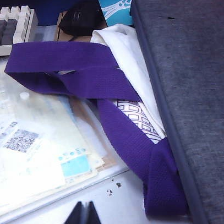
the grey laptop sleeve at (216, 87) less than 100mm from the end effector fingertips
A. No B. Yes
A.
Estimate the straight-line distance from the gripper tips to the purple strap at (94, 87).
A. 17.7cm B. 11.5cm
A.
